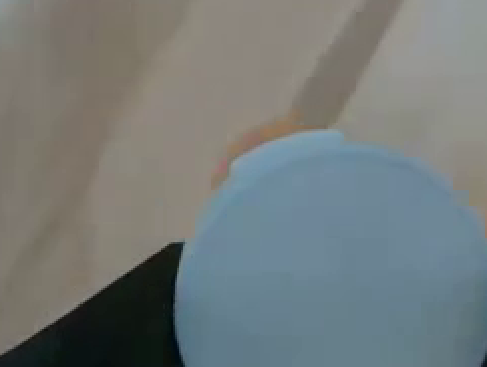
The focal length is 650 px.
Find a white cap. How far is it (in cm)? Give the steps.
Position in the image: (337, 287)
Edges: (190, 241), (482, 358)
Size in pixels = sqrt((482 - 190)^2 + (358 - 241)^2) = 315 px
Real size ≈ 4.3 cm
Distance = focal length * real size / size in pixels = 650 * 4.3 / 315 = 8.9 cm
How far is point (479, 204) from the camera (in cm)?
23.1
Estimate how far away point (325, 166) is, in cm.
8.6
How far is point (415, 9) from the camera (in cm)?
21.7
